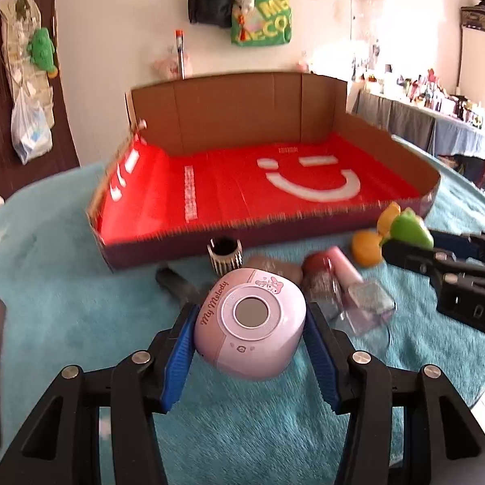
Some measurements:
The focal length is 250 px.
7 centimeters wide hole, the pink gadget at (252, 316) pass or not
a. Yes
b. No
a
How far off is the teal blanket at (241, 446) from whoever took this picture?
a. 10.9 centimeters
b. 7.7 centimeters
a
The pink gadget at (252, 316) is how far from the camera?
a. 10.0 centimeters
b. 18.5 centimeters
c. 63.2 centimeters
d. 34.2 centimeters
a
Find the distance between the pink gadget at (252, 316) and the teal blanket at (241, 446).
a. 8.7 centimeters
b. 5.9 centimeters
a
